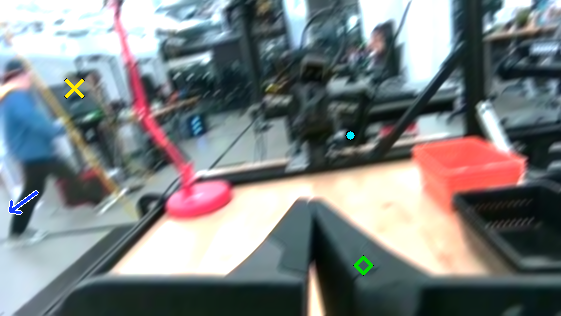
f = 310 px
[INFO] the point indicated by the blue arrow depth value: 360.5 cm
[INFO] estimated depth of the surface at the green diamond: 6.2 cm
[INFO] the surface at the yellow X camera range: 368.8 cm
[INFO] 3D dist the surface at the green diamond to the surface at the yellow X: 448.2 cm
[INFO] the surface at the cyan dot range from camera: 89.8 cm
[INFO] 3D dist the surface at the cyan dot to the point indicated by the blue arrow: 440.3 cm
